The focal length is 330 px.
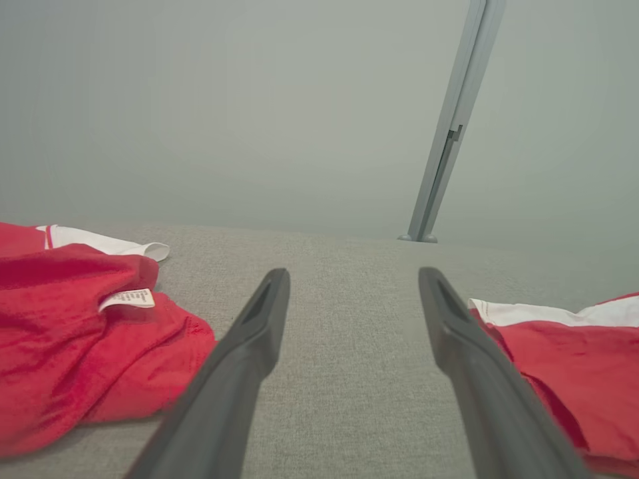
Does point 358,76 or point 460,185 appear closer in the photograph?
point 358,76

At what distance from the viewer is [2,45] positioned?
550 mm

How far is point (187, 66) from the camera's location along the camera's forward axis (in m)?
0.583

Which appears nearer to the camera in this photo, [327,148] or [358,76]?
[358,76]

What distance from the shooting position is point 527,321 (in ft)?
0.897

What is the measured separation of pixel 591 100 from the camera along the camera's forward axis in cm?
64.2

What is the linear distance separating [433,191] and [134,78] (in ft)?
2.027

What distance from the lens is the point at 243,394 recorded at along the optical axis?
0.236 ft

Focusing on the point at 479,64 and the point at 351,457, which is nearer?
the point at 351,457

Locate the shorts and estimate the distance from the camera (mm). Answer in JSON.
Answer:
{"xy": [634, 373], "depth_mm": 224}

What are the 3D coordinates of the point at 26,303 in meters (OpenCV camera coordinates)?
(-0.160, 0.035, 0.196)

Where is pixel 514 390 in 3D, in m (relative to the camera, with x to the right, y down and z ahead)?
(0.038, 0.030, 0.061)

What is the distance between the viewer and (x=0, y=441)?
0.548 ft

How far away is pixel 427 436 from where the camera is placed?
0.659 ft

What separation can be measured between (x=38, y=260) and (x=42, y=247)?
6.9cm

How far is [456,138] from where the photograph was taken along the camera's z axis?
26.80 inches

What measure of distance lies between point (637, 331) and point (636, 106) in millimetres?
702

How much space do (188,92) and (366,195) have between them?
38.9 centimetres
